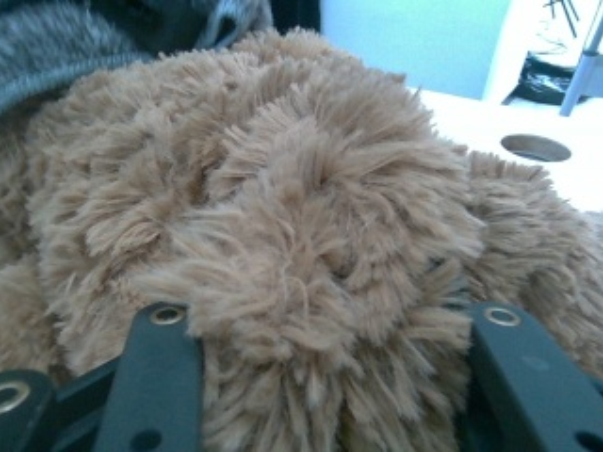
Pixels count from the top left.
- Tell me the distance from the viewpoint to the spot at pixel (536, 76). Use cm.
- The depth is 215.3 cm.
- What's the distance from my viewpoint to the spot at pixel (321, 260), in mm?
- The spot at pixel (321, 260) sits about 77 mm away.
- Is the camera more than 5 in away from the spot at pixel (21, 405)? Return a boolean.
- false
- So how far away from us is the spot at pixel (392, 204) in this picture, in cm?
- Maybe 8.1 cm.
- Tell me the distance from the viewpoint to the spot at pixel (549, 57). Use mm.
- Close to 2204 mm.
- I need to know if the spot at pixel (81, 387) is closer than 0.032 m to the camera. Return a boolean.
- false
